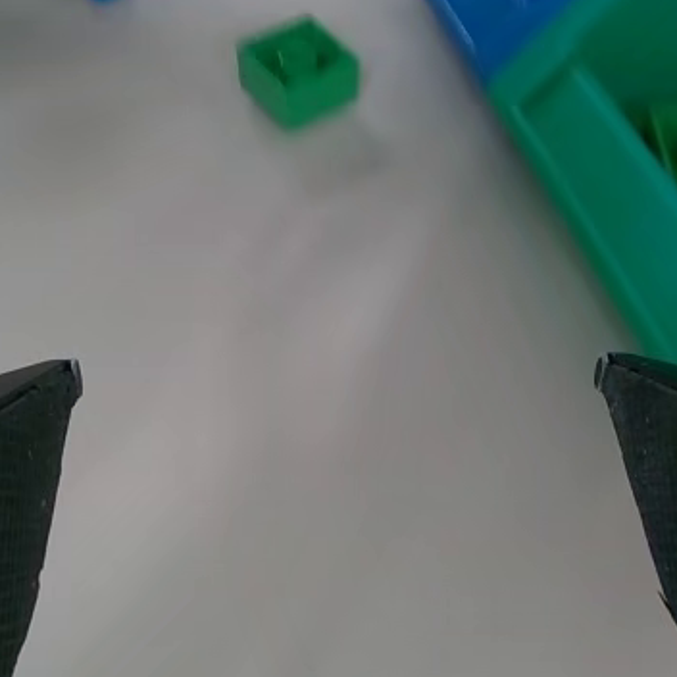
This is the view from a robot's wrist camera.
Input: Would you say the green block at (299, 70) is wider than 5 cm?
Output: nope
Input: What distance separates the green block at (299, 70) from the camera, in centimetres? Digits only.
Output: 26.4
